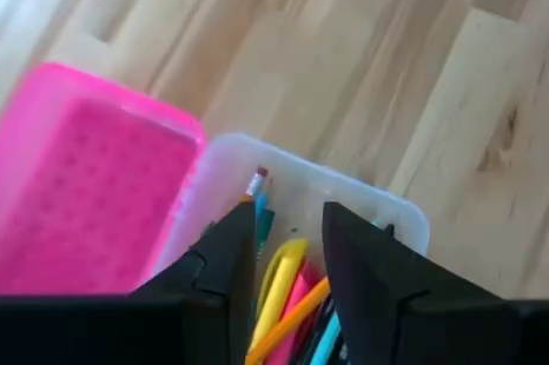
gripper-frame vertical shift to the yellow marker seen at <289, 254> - down 8.0 cm
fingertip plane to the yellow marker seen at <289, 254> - 10.0 cm
